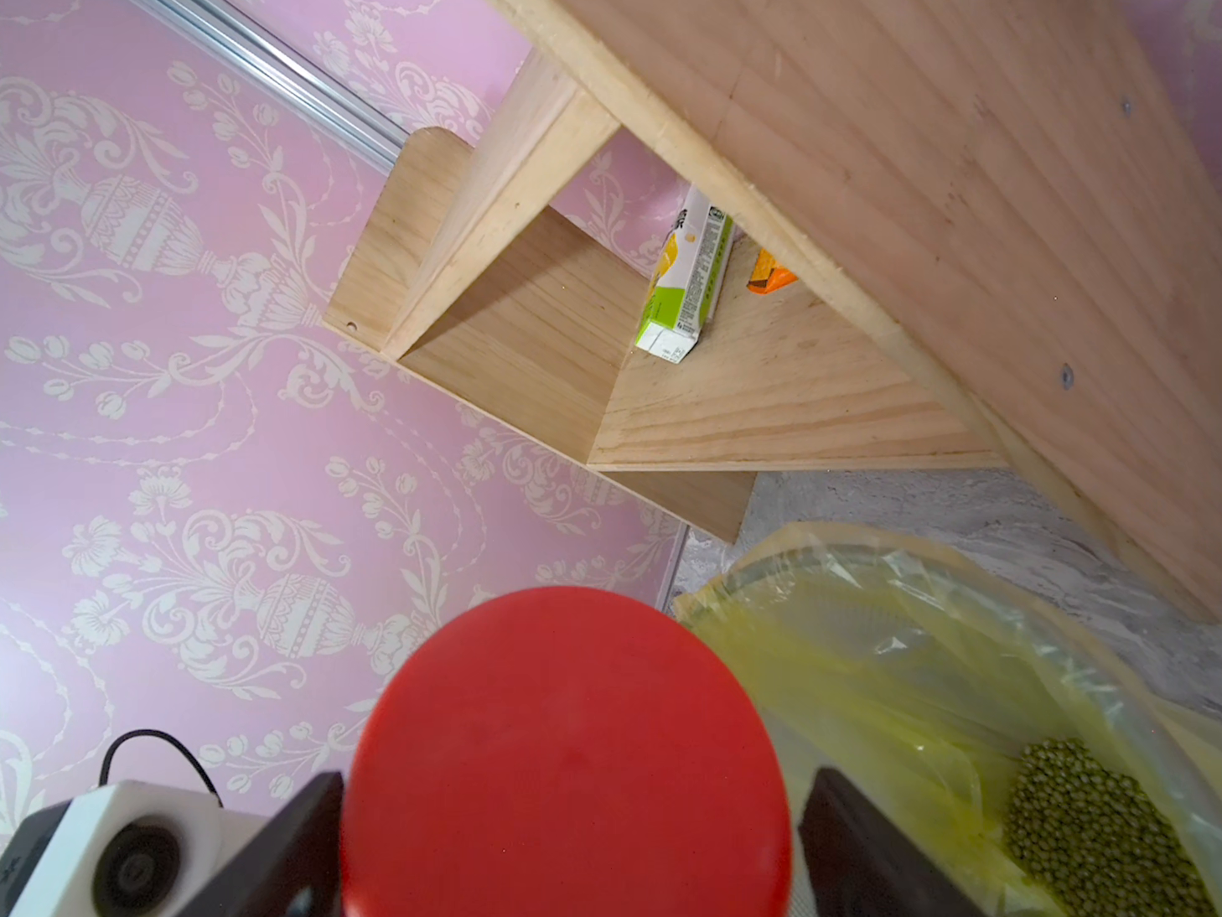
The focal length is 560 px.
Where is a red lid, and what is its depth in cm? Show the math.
Pixel: (570, 821)
Opposite edges: (346, 791), (784, 791)
Apparent size = 784 - 346 = 438 px
Real size: about 6.1 cm
Depth = focal length * real size / apparent size = 560 * 6.1 / 438 = 7.8 cm
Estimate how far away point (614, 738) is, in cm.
8.3
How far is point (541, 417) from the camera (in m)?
0.549
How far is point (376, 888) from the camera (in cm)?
7.0
